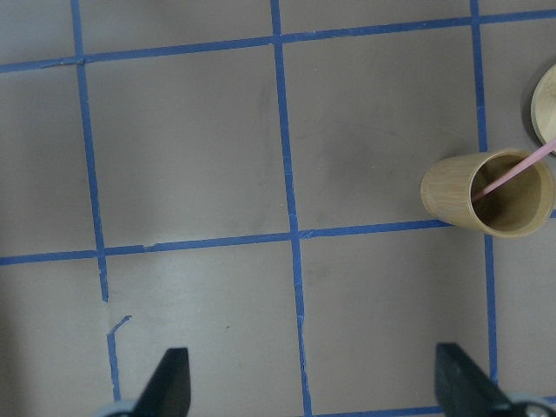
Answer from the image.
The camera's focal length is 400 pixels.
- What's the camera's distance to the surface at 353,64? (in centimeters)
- approximately 48.2 cm
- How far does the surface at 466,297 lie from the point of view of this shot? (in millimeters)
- approximately 499 mm
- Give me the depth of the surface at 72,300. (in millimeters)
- approximately 513 mm
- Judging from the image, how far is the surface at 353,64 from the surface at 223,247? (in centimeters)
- approximately 27.1 cm
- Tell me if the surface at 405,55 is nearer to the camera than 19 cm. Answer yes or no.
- no
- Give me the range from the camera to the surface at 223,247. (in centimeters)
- approximately 50.2 cm
